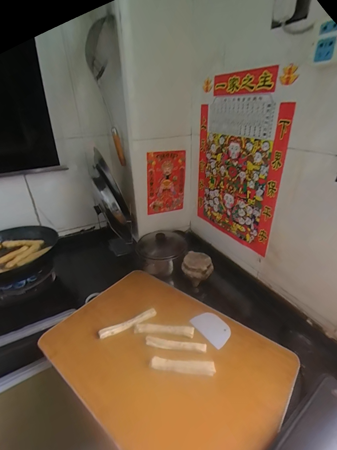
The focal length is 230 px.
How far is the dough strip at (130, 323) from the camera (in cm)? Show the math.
Opposite edges: (98, 336), (156, 312)
Real size: about 18.2 cm
Apparent size = sqrt((156 - 98)^2 + (336 - 312)^2) = 63 px
Depth = focal length * real size / apparent size = 230 * 18.2 / 63 = 66.4 cm
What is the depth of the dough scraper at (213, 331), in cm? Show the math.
Opposite edges: (195, 316), (224, 345)
Real size: about 11.7 cm
Apparent size = sqrt((224 - 195)^2 + (345 - 316)^2) = 41 px
Depth = focal length * real size / apparent size = 230 * 11.7 / 41 = 65.6 cm
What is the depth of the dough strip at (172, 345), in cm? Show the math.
Opposite edges: (145, 341), (206, 349)
Real size: about 16.2 cm
Apparent size = sqrt((206 - 145)^2 + (349 - 341)^2) = 62 px
Depth = focal length * real size / apparent size = 230 * 16.2 / 62 = 60.1 cm
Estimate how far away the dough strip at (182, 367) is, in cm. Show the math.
Opposite edges: (150, 363), (215, 369)
Real size: about 16.1 cm
Apparent size = sqrt((215 - 150)^2 + (369 - 363)^2) = 65 px
Depth = focal length * real size / apparent size = 230 * 16.1 / 65 = 57.0 cm
